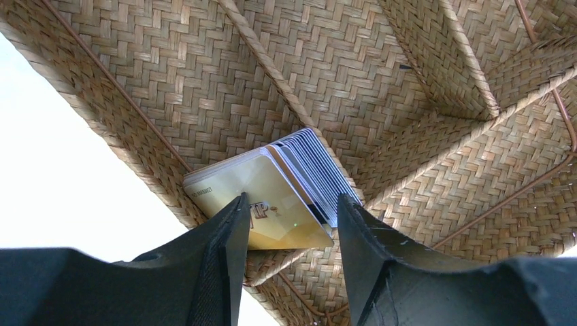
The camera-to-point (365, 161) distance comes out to 20.8 cm.
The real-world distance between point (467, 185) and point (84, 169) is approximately 27.5 cm.
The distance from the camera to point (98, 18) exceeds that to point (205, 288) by 9.9 cm.
